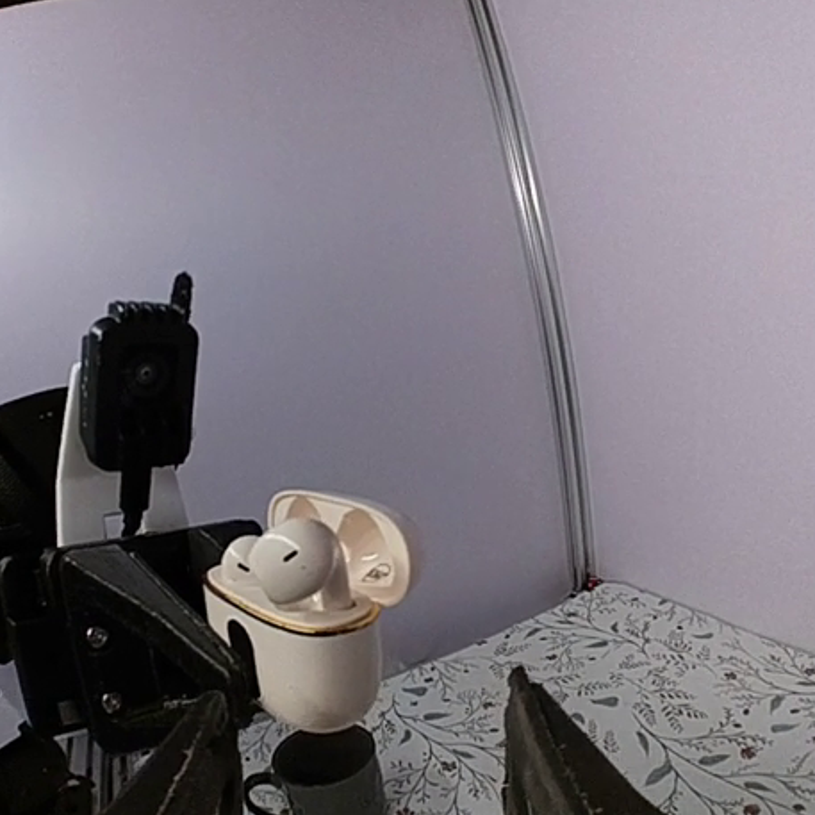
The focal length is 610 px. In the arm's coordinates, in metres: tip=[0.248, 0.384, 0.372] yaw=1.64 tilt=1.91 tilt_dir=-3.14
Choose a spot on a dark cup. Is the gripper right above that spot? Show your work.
Dark cup: pixel (321, 801)
Where the gripper would land: below the image
Gap right in the image ≈ -0.094 m
Gap up in the image ≈ 0.299 m
Image right, in the arm's axes = (cos(yaw), sin(yaw)) = (cos(1.64), sin(1.64)) = (-0.069, 0.998)
Image up, in the arm's axes = (-sin(yaw), cos(yaw)) = (-0.998, -0.069)
Move = gap right × image right + gap up × image up = -0.094 × (-0.069, 0.998) + 0.299 × (-0.998, -0.069) = (-0.292, -0.114) m
Target = tip + move = (0.248, 0.384) + (-0.292, -0.114) = (-0.044, 0.270) m
Distance to move = √((-0.292)² + (-0.114)²) = 0.313 m
Lined up (within 0.02 m)? 0.313 ≥ 0.02, so no
